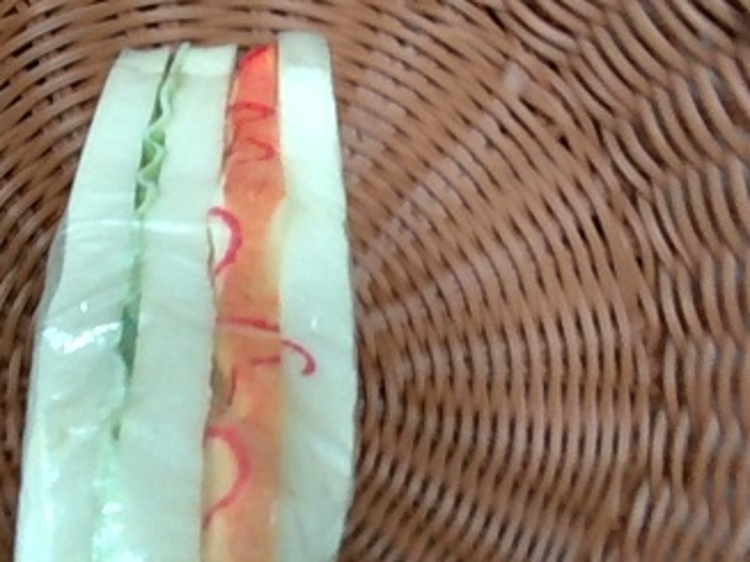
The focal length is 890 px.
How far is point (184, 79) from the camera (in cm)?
15.5
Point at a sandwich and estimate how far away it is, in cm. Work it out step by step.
Pixel: (198, 418)
Edge pixels: (26, 431), (356, 431)
Size in pixels = 356 - 26 = 330 px
Real size ≈ 4.8 cm
Distance from the camera = focal length · real size / size in pixels = 890 · 4.8 / 330 = 12.9 cm
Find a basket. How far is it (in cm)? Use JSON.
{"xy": [613, 191], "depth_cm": 21.9}
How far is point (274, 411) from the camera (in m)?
0.127
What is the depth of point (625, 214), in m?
0.221
